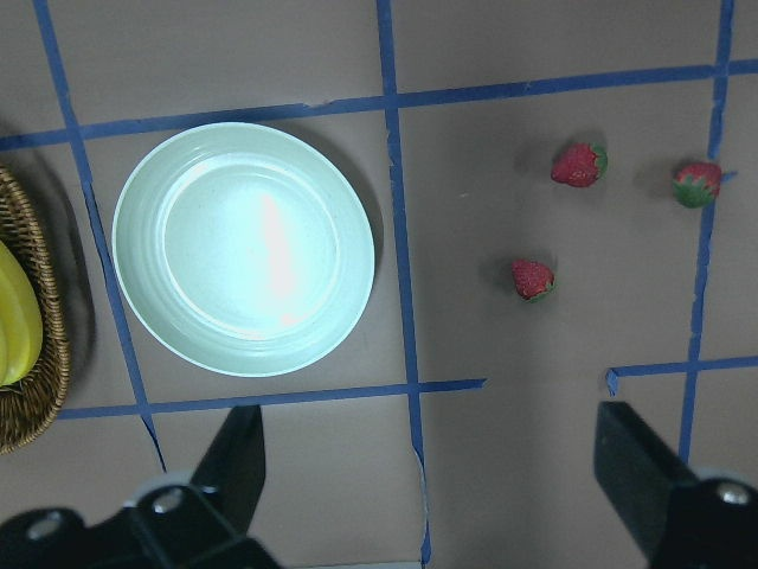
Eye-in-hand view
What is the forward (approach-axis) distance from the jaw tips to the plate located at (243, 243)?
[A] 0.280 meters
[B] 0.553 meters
A

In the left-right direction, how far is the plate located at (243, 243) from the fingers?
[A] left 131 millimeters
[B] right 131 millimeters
A

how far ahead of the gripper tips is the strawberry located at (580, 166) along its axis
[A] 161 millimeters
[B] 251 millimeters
B

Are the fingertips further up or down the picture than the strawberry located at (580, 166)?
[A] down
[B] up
A

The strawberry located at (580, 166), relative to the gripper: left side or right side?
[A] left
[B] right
B

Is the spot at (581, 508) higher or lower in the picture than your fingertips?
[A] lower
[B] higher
A

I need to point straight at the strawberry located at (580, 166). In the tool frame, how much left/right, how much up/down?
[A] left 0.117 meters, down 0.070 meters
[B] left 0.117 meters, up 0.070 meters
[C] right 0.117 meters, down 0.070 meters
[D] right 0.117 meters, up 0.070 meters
D

